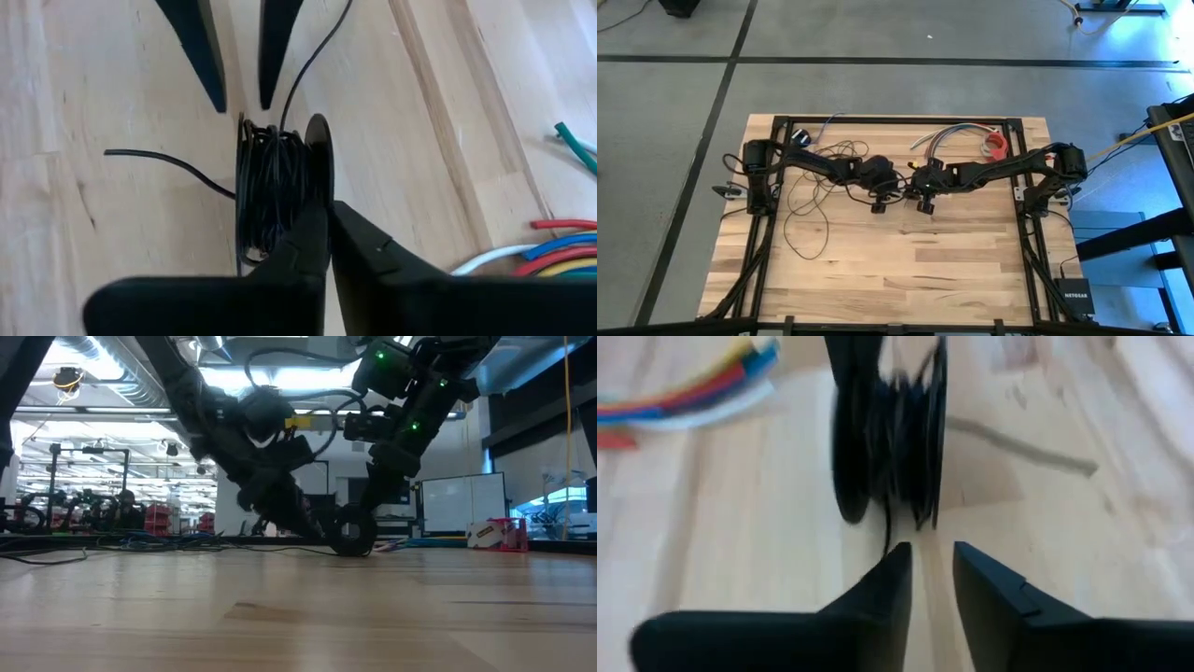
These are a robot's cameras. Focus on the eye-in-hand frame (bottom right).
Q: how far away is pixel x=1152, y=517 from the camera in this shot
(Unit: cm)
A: around 13.4cm
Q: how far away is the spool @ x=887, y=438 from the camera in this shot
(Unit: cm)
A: around 11.2cm
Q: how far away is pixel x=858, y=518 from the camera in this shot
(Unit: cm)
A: around 13.7cm
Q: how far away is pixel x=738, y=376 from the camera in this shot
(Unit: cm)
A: around 17.4cm
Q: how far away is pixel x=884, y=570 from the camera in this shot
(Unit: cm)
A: around 8.0cm
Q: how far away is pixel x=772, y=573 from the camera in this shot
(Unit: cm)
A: around 13.5cm
